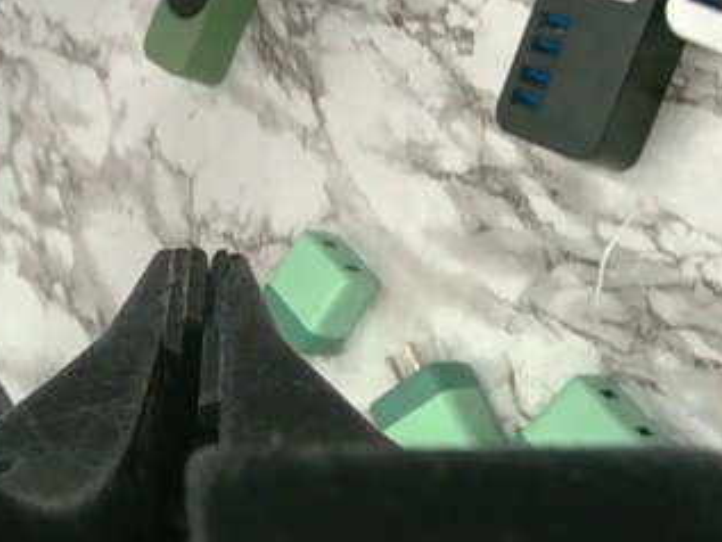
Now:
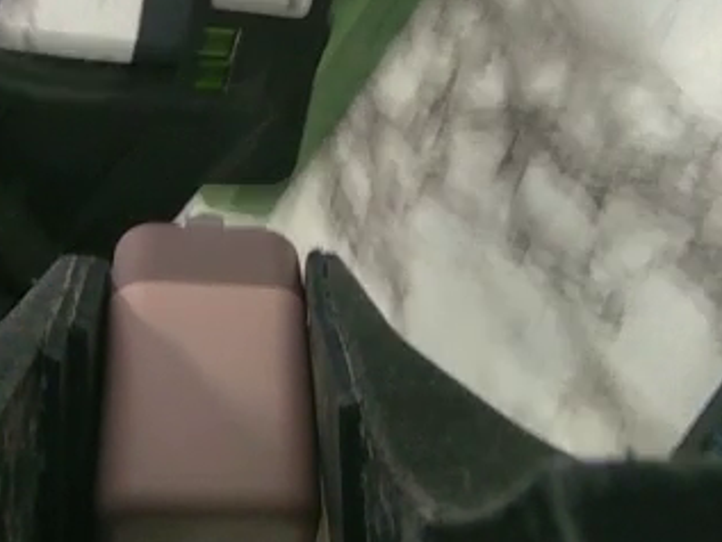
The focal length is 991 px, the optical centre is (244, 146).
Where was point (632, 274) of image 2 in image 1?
[475, 6]
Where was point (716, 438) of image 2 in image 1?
[529, 63]
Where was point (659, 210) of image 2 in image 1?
out of view
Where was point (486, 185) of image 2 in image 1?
out of view
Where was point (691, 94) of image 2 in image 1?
out of view
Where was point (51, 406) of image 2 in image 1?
on the gripper
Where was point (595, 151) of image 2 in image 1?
out of view
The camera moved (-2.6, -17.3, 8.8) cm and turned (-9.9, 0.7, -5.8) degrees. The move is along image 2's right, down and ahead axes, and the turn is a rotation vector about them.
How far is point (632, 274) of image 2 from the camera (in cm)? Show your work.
Same point in image 1: (475, 6)
Lens distortion: small
Without the rotation = (475, 6) rotated by (9.9, -0.7, 5.8) degrees = (493, -149)
Parallax in y = -149 - 274 = -423 px
Pixels from centre = -149 - 146 = -295 px
Depth = (focal length * move down - pixels from centre * move ahead) / parallax = (991 * (-17.3) - (-295) * 8.8) / (-423) = (-17144.3 - (-2596)) / (-423) = -14548.3 / (-423) = 34.4 cm
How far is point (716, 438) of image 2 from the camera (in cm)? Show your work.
Same point in image 1: (529, 63)
Lens distortion: small
Without the rotation = (529, 63) rotated by (9.9, -0.7, 5.8) degrees = (539, -83)
Parallax in y = -83 - 438 = -521 px
Pixels from centre = -83 - 146 = -229 px
Depth = (focal length * move down - pixels from centre * move ahead) / parallax = (991 * (-17.3) - (-229) * 8.8) / (-521) = (-17144.3 - (-2015.2)) / (-521) = -15129.1 / (-521) = 29.0 cm
